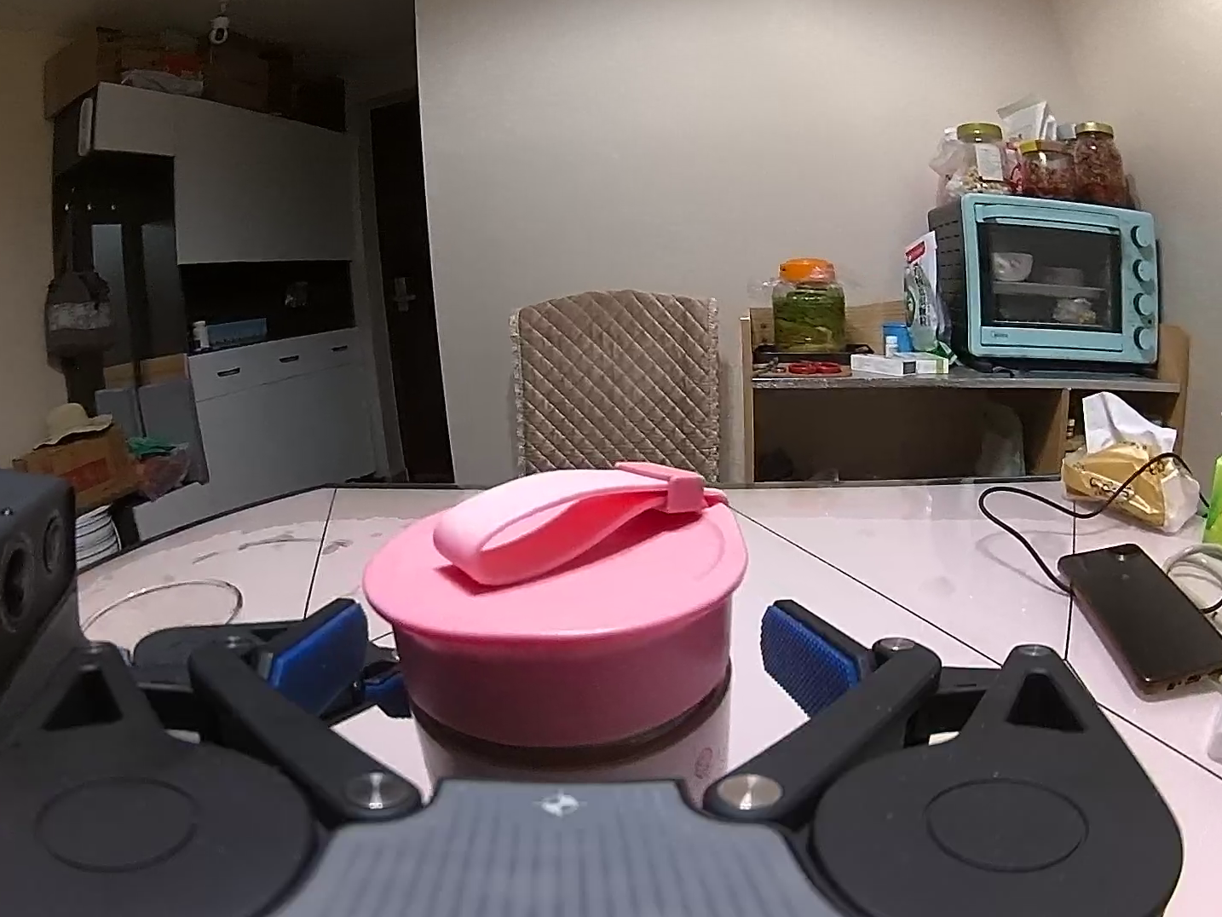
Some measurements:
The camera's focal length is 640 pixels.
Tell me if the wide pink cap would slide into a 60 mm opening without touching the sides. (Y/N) N
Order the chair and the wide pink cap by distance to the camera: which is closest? the wide pink cap
